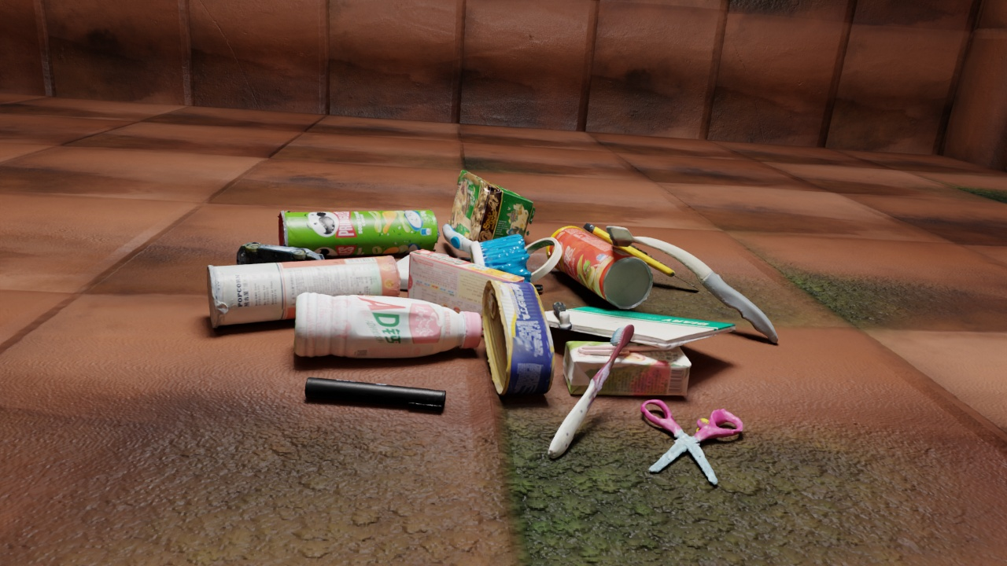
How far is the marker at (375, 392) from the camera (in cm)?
67.9
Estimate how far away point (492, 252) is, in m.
1.03
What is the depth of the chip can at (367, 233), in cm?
110.3
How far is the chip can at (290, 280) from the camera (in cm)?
85.5
